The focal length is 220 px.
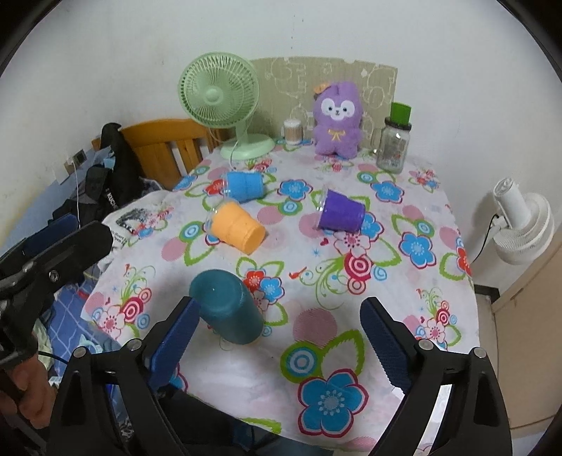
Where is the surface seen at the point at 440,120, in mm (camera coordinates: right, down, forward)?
(489, -365, 441)

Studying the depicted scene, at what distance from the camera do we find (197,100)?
1.402 ft

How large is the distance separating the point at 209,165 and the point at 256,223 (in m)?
0.365

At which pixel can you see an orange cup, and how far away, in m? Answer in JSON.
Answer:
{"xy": [237, 227], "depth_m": 0.329}

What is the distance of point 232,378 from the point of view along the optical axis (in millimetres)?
227

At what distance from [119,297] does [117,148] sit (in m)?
0.788

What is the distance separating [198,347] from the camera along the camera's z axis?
256 millimetres

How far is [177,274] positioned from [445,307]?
450mm

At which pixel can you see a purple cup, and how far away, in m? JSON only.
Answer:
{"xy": [342, 210], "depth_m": 0.336}

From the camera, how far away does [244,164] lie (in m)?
0.575

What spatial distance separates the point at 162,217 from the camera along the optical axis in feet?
1.468

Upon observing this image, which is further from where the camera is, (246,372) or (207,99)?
(207,99)

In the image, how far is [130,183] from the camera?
0.839m

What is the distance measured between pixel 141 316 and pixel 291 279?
0.839 ft

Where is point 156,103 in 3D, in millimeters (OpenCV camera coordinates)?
(-512, -569, 657)

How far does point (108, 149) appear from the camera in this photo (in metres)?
0.780

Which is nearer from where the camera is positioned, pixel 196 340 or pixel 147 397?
pixel 147 397

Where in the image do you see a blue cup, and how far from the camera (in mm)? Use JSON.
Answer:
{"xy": [243, 186], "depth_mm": 412}

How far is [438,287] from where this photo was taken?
27.9 cm

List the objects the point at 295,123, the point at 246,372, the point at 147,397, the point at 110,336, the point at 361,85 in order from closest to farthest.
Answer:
the point at 147,397 → the point at 246,372 → the point at 110,336 → the point at 361,85 → the point at 295,123
